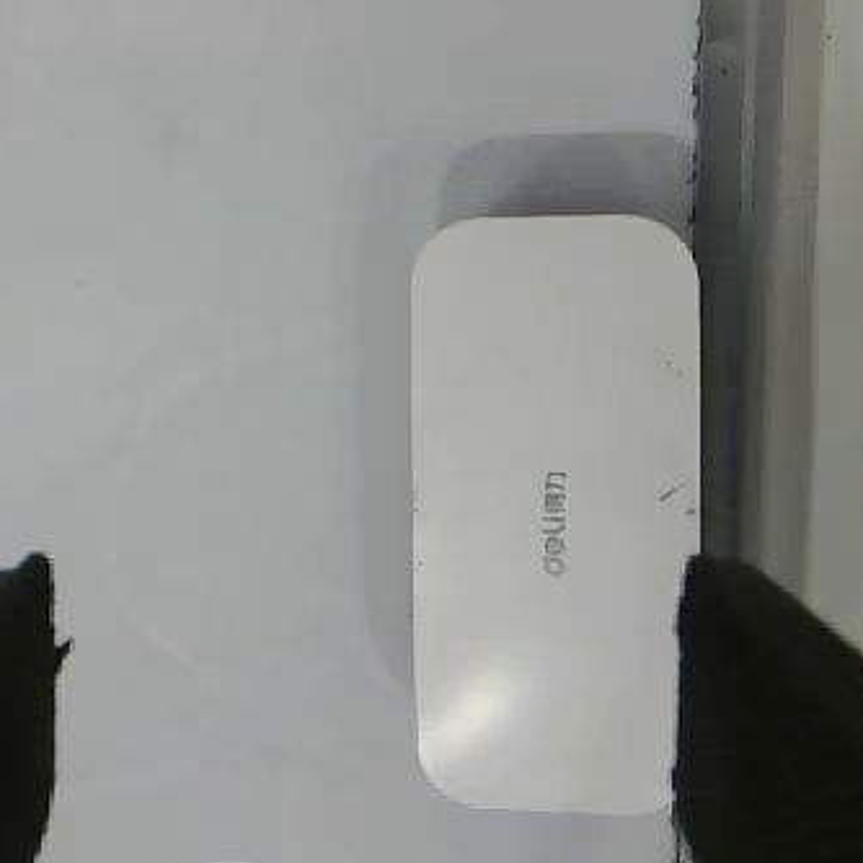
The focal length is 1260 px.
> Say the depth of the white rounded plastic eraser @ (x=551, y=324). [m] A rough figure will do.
0.27 metres
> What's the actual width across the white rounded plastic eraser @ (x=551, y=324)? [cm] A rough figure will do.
6 centimetres
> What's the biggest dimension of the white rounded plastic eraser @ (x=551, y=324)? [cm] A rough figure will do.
13 centimetres
